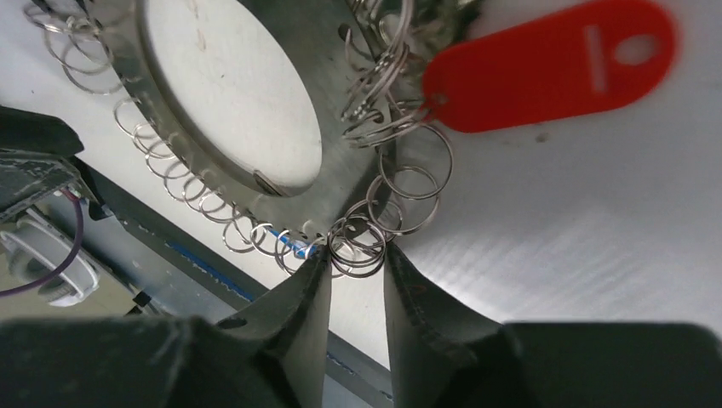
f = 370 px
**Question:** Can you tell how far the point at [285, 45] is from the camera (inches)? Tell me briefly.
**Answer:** The distance between the lens and the point at [285, 45] is 4.1 in.

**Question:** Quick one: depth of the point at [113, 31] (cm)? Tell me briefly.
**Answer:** In this image, the depth of the point at [113, 31] is roughly 14.1 cm.

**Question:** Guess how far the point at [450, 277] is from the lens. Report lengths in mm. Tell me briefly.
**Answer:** The distance between the lens and the point at [450, 277] is 142 mm.

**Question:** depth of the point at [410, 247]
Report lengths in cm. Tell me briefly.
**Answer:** Measured from the camera, the point at [410, 247] is 14.2 cm away.

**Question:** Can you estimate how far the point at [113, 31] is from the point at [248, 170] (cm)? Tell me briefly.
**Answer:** The point at [113, 31] lies at a distance from the point at [248, 170] of about 7.2 cm.

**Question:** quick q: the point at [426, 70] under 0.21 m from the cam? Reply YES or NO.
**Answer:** YES.

